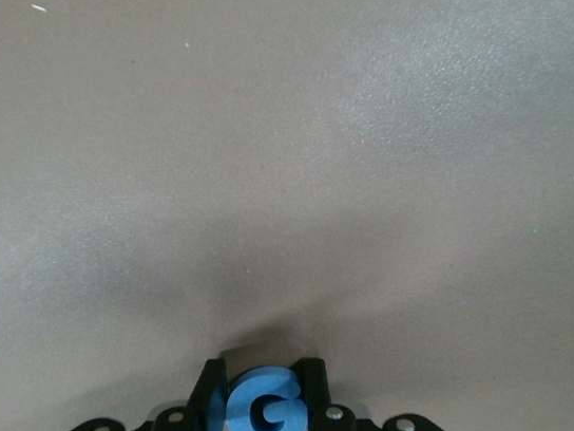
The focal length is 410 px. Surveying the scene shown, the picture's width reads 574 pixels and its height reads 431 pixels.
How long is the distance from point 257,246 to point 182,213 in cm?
3.1

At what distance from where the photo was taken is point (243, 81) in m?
0.15

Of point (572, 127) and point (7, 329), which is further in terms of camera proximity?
point (7, 329)

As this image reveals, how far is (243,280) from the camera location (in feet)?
0.50

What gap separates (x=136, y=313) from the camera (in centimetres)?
15.7

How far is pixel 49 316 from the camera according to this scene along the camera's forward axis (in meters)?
0.16

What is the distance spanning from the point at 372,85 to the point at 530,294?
95mm

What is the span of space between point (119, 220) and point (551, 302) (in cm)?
16.3

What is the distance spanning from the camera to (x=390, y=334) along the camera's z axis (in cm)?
15.1

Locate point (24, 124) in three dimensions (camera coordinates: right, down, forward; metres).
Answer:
(-0.098, -0.034, 0.154)

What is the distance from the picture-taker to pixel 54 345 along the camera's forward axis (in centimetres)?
16.1

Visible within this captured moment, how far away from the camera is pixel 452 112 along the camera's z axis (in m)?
0.14

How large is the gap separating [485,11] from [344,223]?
0.09m

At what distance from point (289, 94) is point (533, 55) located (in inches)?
3.33

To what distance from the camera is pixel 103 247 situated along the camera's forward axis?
156mm

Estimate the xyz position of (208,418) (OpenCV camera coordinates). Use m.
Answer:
(-0.024, 0.062, 0.122)

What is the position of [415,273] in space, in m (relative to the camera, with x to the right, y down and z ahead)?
(0.047, 0.021, 0.148)

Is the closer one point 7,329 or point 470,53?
point 470,53

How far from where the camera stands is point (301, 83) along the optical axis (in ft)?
0.48

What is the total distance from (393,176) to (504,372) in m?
0.09
